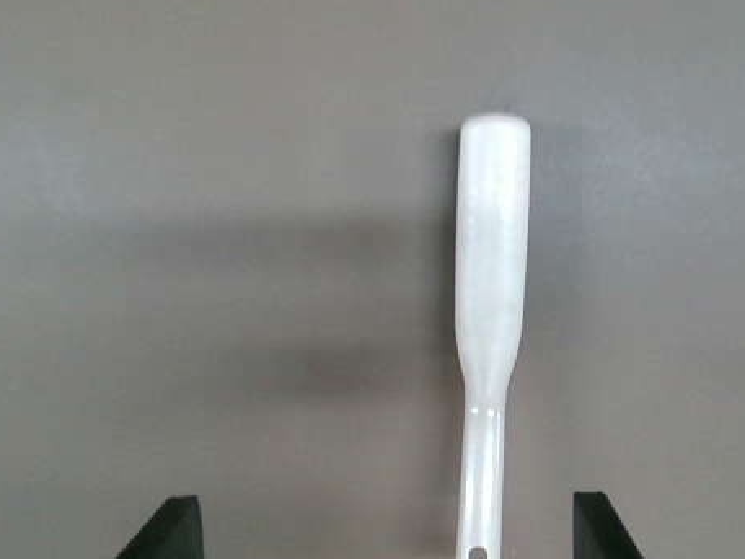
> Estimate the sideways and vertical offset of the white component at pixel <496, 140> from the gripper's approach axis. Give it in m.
You'd move 0.049 metres to the right and 0.110 metres up.
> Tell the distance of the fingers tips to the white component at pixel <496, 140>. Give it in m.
That's about 0.224 metres.
